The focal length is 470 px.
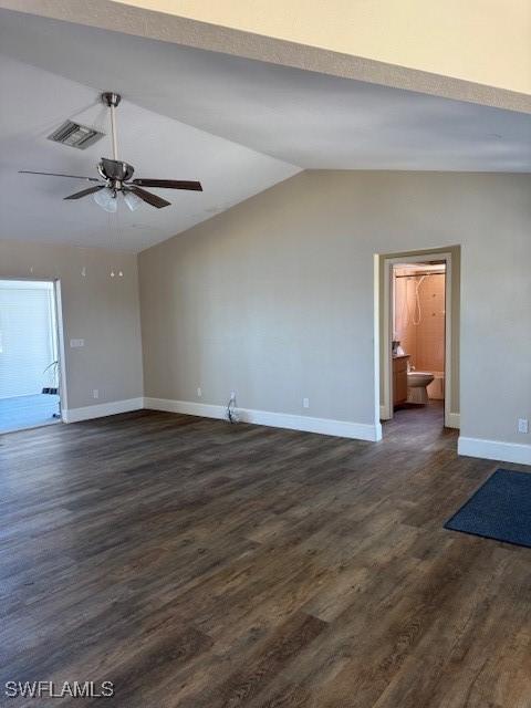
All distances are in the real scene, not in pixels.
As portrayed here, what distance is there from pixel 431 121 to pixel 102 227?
491cm

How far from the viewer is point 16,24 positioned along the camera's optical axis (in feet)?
7.97

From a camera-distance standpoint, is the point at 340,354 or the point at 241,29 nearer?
the point at 241,29

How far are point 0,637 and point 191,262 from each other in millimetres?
5572

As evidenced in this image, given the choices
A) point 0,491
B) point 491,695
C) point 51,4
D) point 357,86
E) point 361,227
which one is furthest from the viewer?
point 361,227

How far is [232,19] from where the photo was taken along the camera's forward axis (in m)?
1.53

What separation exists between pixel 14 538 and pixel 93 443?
261cm

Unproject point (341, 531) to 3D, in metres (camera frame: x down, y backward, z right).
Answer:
(1.21, -3.23, 0.52)

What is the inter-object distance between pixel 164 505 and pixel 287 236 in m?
3.66

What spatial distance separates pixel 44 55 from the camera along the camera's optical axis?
2.89 m

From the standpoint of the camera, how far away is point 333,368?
572cm

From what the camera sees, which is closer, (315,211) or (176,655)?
(176,655)

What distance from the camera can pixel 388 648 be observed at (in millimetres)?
2076

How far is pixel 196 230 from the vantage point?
700 cm

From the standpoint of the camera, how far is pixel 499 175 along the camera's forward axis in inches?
173

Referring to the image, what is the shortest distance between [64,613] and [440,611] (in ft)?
6.20

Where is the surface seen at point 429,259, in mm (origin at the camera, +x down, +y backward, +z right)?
(-1169, -5844, 2030)

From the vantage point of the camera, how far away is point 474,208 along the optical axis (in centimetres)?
458

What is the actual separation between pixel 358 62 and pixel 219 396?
18.2 feet

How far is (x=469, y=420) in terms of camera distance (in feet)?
15.5

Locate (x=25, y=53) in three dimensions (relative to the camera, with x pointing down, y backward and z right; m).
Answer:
(-1.83, -2.88, -1.46)

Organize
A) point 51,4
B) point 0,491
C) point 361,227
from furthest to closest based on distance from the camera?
point 361,227 > point 0,491 > point 51,4

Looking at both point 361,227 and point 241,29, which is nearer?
point 241,29
